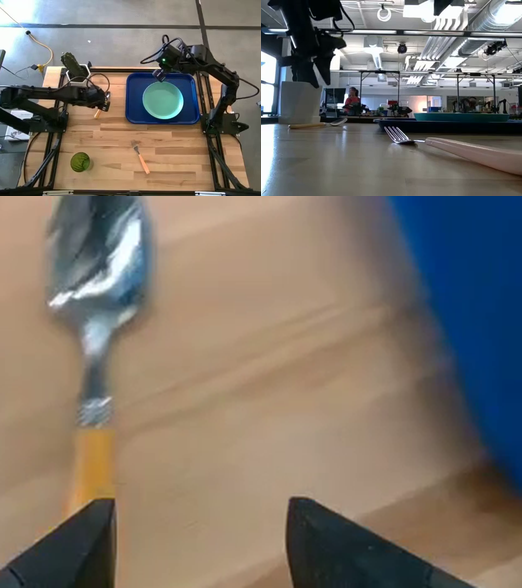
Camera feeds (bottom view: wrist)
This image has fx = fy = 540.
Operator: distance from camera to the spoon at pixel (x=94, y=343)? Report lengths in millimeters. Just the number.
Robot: 204
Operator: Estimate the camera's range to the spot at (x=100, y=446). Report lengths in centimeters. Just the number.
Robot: 20.1
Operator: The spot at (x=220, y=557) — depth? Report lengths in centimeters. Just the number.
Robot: 21.4
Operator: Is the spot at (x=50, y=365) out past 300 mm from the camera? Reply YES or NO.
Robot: NO
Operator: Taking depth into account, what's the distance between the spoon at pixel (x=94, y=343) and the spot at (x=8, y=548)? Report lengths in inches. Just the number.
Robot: 3.4
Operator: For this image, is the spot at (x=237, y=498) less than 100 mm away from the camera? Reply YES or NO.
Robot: NO
